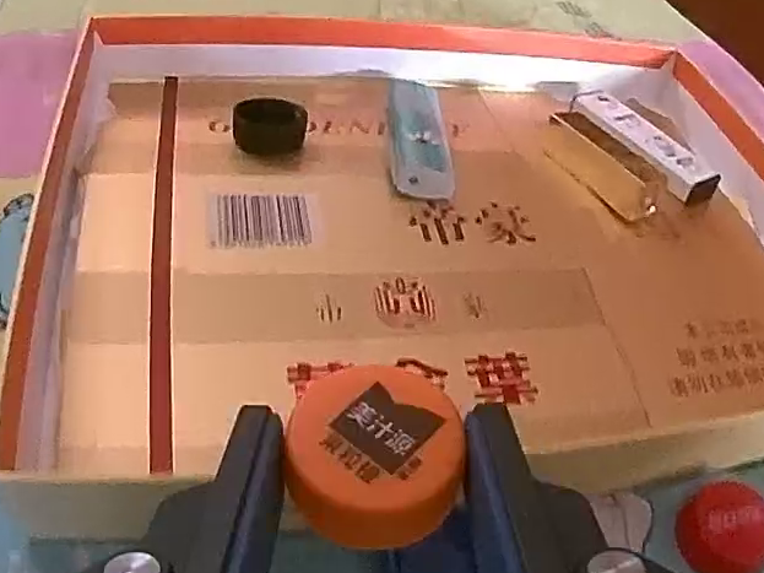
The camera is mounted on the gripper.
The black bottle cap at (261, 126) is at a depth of 28.9 cm.
